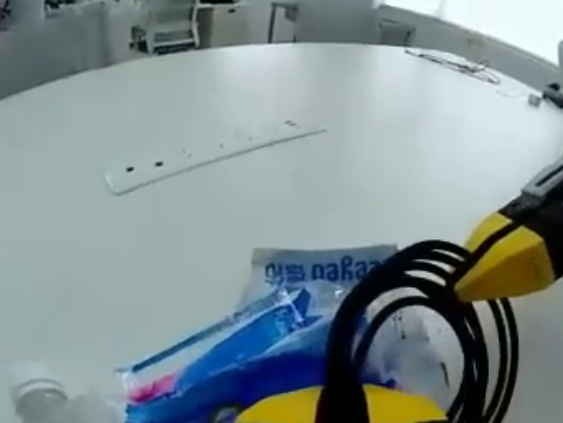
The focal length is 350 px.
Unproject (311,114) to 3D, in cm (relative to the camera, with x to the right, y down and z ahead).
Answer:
(4.2, -14.6, 51.2)

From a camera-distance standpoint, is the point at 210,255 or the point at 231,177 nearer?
the point at 210,255

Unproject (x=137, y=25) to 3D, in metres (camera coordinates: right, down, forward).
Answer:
(-1.337, -1.632, 2.588)

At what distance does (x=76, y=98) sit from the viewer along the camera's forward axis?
0.56 metres

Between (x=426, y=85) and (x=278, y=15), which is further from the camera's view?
(x=278, y=15)

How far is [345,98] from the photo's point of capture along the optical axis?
0.60m

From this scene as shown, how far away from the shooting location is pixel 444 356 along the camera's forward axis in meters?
0.19

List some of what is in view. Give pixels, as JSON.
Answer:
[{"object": "white table", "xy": [20, 238]}, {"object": "black cable coil", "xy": [425, 336]}]

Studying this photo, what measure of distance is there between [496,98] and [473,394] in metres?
1.02

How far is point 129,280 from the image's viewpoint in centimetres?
23.3

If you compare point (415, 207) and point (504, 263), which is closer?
point (504, 263)

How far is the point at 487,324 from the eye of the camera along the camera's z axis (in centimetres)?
21.4

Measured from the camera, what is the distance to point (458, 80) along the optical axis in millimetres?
966

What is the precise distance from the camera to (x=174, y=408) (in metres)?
0.12

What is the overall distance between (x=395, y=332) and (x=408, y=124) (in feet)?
1.37

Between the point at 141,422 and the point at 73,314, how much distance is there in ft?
0.41

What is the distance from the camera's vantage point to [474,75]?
1145mm

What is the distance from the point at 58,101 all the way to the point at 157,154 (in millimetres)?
365
